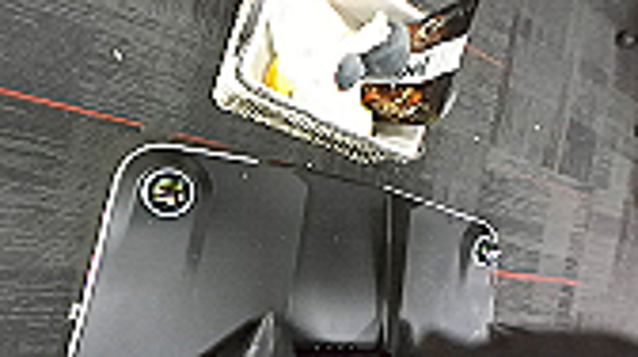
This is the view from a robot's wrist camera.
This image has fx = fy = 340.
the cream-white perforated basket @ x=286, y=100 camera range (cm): 54.7
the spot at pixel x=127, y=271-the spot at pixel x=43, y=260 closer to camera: spot at pixel x=127, y=271
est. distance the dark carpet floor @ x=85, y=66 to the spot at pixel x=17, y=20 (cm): 10.3
